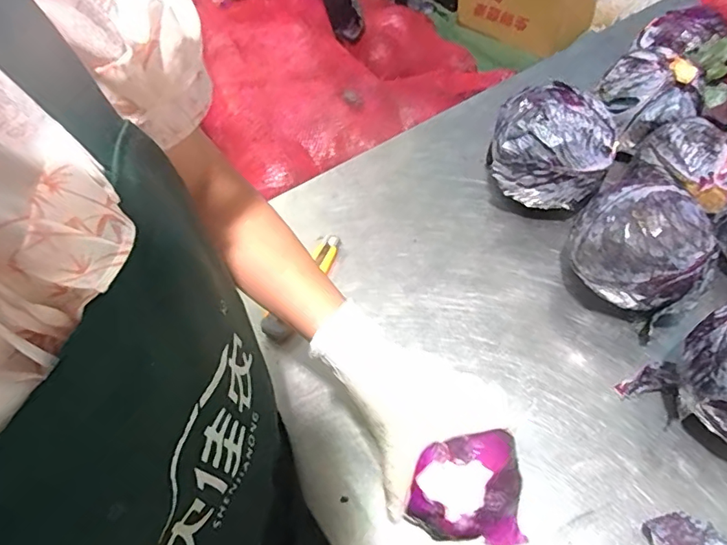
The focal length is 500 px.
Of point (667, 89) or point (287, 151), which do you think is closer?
point (667, 89)

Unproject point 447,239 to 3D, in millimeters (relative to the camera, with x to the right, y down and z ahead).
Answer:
(111, -43, 655)

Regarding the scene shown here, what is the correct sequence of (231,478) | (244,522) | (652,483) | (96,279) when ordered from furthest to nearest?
(652,483), (244,522), (231,478), (96,279)

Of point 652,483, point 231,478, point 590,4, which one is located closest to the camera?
point 231,478

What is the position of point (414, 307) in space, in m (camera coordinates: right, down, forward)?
(0.062, 0.042, 0.602)

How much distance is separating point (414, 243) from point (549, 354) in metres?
0.218

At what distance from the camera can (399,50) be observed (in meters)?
1.298

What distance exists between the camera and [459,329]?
0.577 meters

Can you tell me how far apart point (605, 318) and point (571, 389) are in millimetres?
104

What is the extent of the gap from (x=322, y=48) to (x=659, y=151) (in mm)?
668

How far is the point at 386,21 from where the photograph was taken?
4.294ft

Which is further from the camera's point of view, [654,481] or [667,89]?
[667,89]

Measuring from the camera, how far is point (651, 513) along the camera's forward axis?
1.444 feet

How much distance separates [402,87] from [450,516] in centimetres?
102.4

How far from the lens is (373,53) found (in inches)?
50.41

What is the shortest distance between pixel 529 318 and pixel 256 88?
669mm

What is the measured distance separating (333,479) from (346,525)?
0.139ft

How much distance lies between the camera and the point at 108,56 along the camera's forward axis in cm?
22.9

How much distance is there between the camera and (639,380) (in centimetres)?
51.7

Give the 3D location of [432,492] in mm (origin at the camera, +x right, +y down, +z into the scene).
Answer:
(53, 167, 379)

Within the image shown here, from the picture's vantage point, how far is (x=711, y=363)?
42.5 cm

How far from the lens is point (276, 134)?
906 mm

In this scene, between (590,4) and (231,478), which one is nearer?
(231,478)
